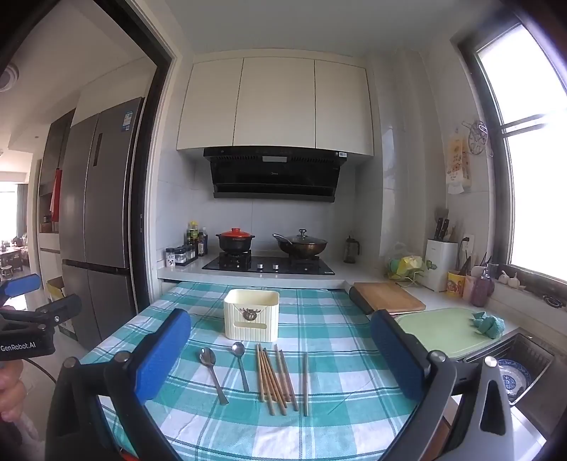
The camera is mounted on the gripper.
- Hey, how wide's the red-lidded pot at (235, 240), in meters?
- 0.22 m
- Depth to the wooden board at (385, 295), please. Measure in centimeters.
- 78 cm
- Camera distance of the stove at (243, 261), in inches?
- 52 in
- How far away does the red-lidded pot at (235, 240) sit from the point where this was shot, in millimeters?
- 1294 mm
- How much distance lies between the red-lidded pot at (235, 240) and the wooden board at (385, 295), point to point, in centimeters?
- 89 cm
